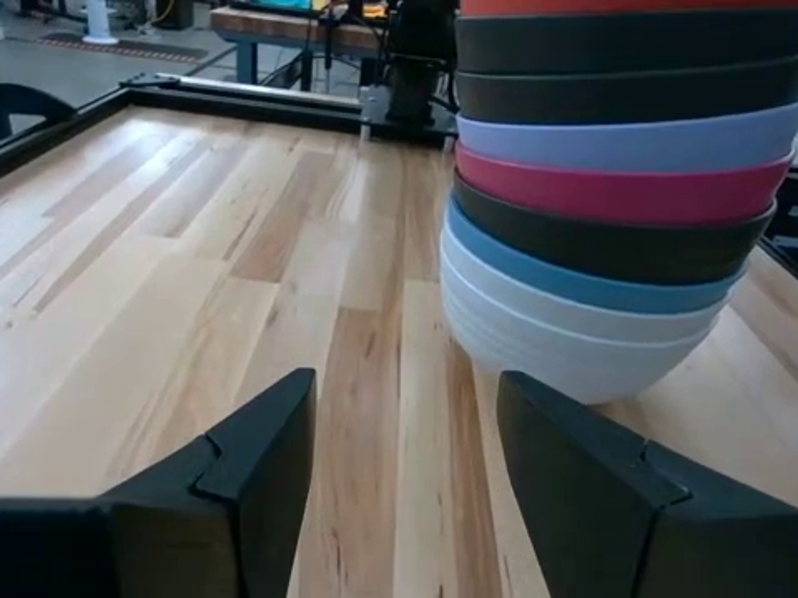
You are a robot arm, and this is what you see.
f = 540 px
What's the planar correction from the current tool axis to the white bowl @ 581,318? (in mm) right by 78 and down by 27
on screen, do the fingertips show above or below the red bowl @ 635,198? below
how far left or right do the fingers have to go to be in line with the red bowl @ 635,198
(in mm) right by 92
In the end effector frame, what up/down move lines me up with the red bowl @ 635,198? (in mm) up by 23
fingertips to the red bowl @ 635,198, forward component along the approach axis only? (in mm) 109
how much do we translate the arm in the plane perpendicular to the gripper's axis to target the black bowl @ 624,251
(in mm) right by 92 and up by 2
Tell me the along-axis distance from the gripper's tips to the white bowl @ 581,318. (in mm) 112
